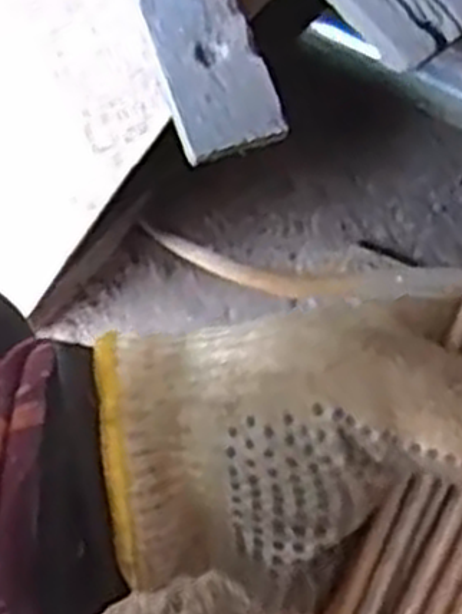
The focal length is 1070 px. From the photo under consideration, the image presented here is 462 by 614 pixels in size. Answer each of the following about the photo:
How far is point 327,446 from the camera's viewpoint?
0.870ft

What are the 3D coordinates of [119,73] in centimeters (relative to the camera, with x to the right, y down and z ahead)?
(-5.7, -12.1, 54.3)

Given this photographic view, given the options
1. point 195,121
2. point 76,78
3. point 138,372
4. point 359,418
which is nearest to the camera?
point 359,418

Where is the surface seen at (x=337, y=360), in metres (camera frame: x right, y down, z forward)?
(0.025, 0.012, 0.266)

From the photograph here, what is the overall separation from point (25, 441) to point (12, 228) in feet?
1.101

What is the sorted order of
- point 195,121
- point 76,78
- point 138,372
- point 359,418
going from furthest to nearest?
point 76,78
point 195,121
point 138,372
point 359,418

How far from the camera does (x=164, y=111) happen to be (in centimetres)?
54.6

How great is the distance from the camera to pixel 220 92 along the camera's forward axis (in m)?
0.487

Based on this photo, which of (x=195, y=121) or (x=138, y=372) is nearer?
(x=138, y=372)

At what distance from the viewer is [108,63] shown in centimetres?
54.4

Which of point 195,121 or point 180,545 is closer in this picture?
point 180,545

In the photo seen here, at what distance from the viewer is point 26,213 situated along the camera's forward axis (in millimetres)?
596

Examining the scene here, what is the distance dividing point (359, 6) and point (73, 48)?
0.495ft

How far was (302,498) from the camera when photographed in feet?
0.907

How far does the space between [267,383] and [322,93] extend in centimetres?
47.5

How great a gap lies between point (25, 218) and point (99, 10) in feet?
0.431

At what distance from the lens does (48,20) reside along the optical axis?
1.785ft

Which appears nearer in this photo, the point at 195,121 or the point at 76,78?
the point at 195,121

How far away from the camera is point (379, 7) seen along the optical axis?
496 millimetres

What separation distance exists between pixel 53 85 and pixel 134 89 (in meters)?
0.047

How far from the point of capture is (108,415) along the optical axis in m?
0.289

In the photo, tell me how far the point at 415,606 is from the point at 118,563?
0.077m

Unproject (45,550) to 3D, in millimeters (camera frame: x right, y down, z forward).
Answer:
(-49, 63, 288)
